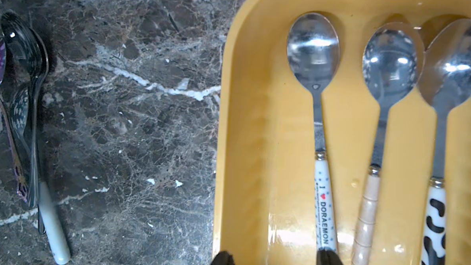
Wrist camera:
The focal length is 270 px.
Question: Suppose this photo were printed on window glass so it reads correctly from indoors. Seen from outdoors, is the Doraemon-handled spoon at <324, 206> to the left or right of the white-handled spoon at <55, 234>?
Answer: left

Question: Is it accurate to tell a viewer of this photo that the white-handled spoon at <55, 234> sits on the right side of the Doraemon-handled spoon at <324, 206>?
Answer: no

